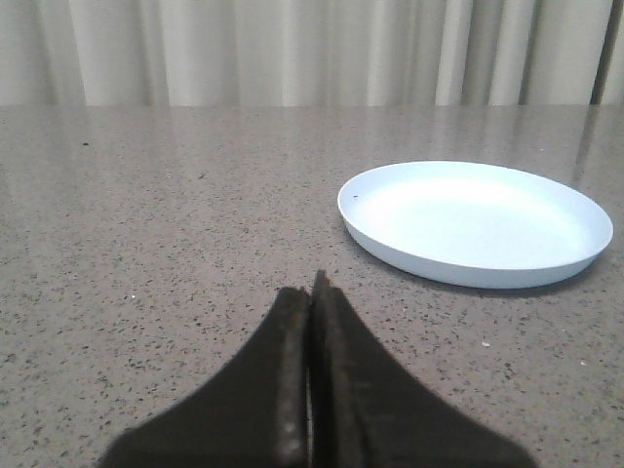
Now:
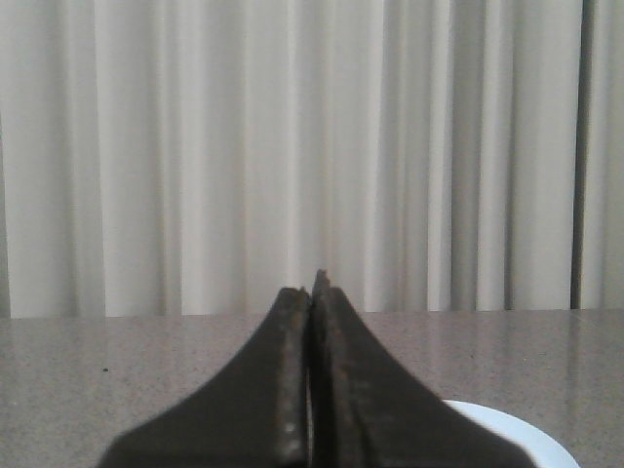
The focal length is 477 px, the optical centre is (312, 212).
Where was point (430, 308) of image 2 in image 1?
[438, 102]
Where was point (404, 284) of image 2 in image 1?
[411, 76]
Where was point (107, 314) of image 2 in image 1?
[88, 102]
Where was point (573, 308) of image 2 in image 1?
[594, 102]
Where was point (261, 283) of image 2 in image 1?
[254, 72]
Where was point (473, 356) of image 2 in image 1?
[482, 140]
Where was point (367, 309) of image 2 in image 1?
[369, 103]
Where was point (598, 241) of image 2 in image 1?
out of view
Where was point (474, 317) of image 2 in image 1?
[485, 110]
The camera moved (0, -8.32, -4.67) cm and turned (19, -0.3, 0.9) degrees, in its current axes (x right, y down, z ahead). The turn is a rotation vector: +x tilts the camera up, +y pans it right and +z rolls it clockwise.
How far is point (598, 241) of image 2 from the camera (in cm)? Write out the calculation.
In image 1: out of view, so can't triangulate
Estimated depth ≈ 81.3 cm
